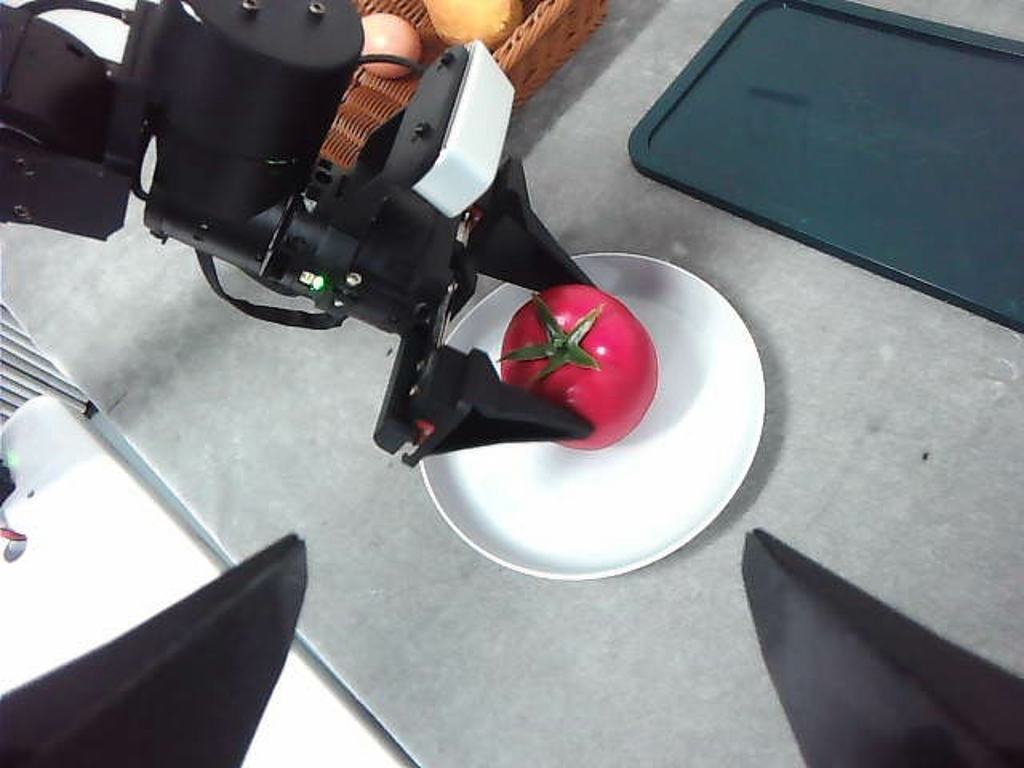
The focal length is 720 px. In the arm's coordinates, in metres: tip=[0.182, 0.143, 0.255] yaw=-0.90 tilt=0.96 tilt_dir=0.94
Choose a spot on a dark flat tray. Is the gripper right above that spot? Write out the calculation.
Dark flat tray: pixel (864, 135)
Spot straight below the gripper: (709, 718)
Gap right in the image: about 0.124 m
Gap up in the image: about 0.296 m
Image right, in the arm's axes = (cos(yaw), sin(yaw)) = (cos(-0.90), sin(-0.90)) = (0.622, -0.783)
Image up, in the arm's axes = (-sin(yaw), cos(yaw)) = (0.783, 0.622)
Move = gap right * image right + gap up * image up = 0.124 * (0.622, -0.783) + 0.296 * (0.783, 0.622) = (0.309, 0.087) m
Target = tip + move = (0.182, 0.143) + (0.309, 0.087) = (0.491, 0.230) m
Length of the move = sqrt(0.309^2 + 0.087^2) = 0.321 m
Lined up (within 0.02 m)? 0.321 >= 0.02, so no
